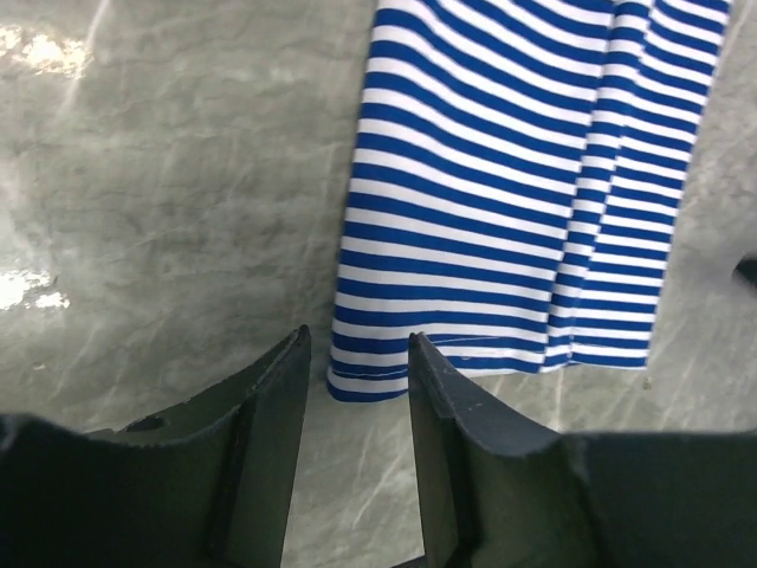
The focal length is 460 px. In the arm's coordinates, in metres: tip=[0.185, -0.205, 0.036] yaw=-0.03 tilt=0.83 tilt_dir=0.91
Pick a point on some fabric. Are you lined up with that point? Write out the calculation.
Fabric: at (526, 130)
Going straight down, the gripper lands at: (332, 326)
Error right in the image ≈ 0.086 m
Error up in the image ≈ 0.071 m
Image right, in the arm's axes = (cos(yaw), sin(yaw)) = (cos(-0.03), sin(-0.03)) = (1.000, -0.030)
Image up, in the arm's axes = (-sin(yaw), cos(yaw)) = (0.030, 1.000)
Move = error right · image right + error up · image up = 0.086 · (1.000, -0.030) + 0.071 · (0.030, 1.000) = (0.088, 0.068) m
Goal = tip + move = (0.185, -0.205) + (0.088, 0.068) = (0.273, -0.137) m
Length of the move = √(0.088² + 0.068²) = 0.111 m
Lined up (within 0.02 m)? 0.111 ≥ 0.02, so no
